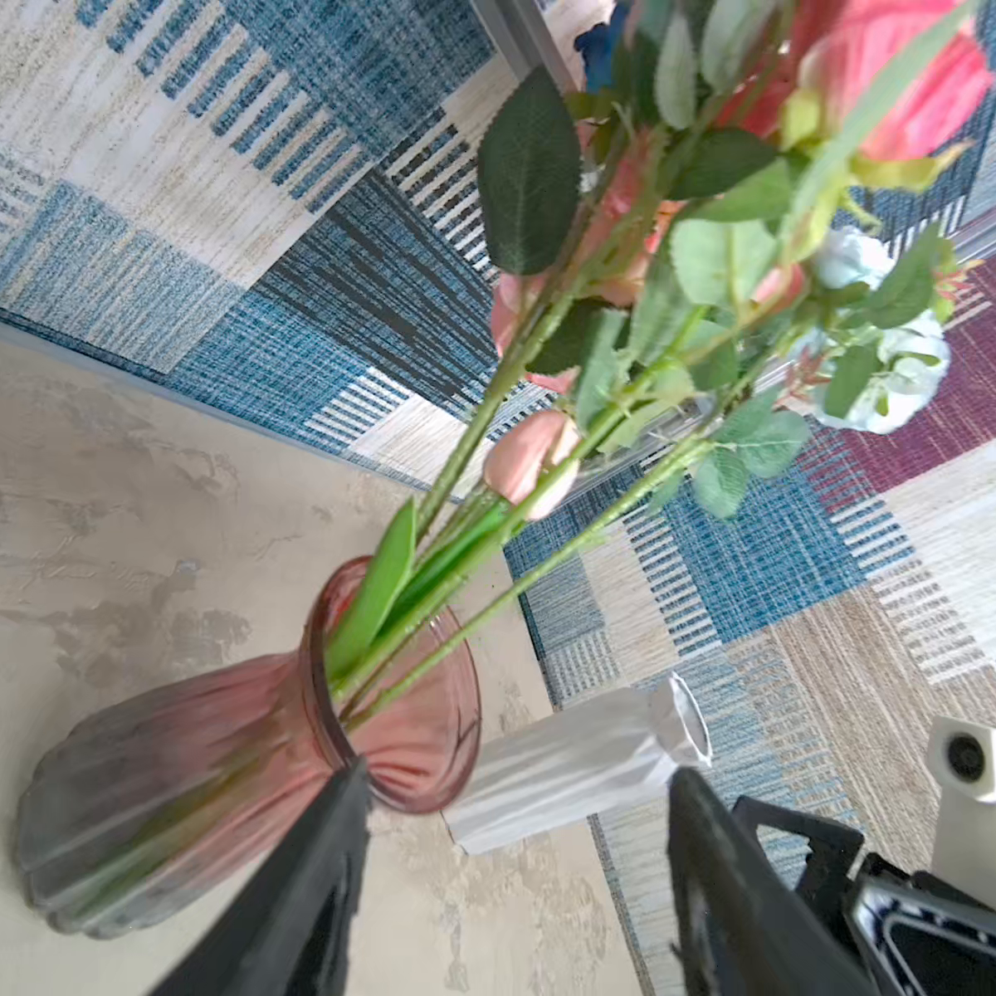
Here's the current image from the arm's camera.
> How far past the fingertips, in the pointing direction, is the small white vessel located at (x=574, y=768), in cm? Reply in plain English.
The approach-axis offset between the TCP and the small white vessel located at (x=574, y=768) is 25.3 centimeters.
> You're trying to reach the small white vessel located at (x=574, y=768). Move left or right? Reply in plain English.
The small white vessel located at (x=574, y=768) lies to the gripper's right.
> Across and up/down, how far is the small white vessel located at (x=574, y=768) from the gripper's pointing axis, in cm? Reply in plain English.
To line the gripper up with the small white vessel located at (x=574, y=768) in its own frame, it should move 4.9 centimeters to the right and 32.1 centimeters down.
